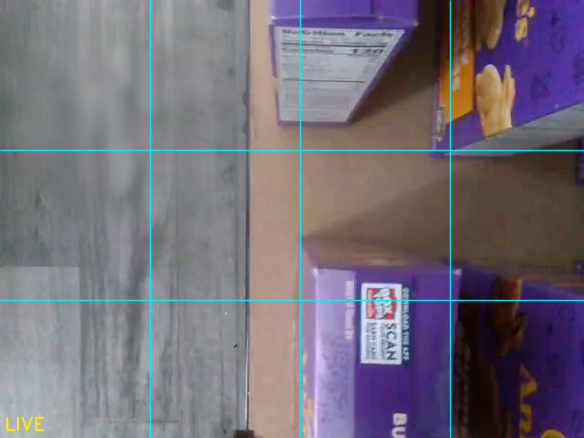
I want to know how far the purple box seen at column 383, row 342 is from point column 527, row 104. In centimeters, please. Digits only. 12.2
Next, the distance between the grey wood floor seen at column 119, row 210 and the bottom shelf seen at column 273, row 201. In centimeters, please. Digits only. 13.9
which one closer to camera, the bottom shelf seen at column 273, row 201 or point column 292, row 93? point column 292, row 93
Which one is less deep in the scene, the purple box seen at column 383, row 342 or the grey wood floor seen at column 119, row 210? purple box
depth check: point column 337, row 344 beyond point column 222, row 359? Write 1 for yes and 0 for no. 0
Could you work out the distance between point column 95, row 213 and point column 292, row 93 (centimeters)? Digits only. 23.4
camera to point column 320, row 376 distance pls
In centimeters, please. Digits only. 17.1
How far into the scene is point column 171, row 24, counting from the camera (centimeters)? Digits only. 43.1
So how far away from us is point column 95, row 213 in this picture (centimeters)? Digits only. 43.3
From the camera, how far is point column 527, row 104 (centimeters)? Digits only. 22.5
